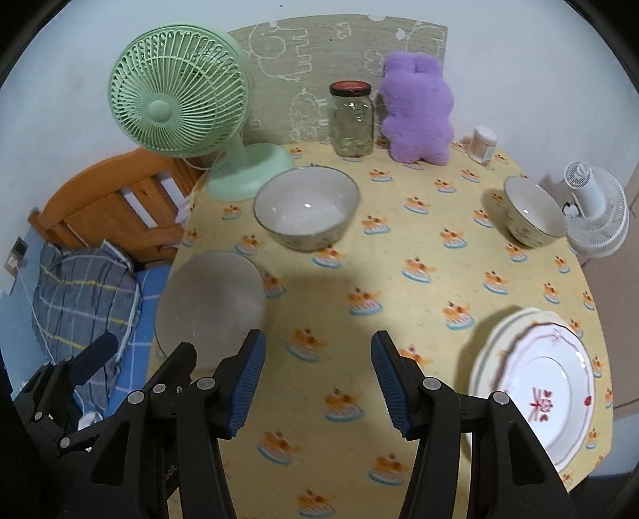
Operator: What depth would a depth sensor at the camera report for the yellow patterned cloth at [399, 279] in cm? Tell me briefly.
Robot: It's about 28.7 centimeters away.
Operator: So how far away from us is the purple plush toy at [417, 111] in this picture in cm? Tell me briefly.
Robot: The depth is 32.5 centimeters.
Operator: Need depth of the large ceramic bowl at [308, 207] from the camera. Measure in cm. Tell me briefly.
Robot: It's roughly 32.7 centimeters from the lens.
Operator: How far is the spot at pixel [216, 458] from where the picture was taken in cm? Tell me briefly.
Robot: The spot at pixel [216, 458] sits about 4.8 centimeters away.
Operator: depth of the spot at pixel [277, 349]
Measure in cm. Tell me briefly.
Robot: The camera is 25.8 centimeters from the spot at pixel [277, 349].
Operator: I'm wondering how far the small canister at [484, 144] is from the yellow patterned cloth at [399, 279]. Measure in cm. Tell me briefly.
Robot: The distance is about 36.6 centimeters.
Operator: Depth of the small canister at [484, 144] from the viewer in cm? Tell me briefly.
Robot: It's 36.2 centimeters away.
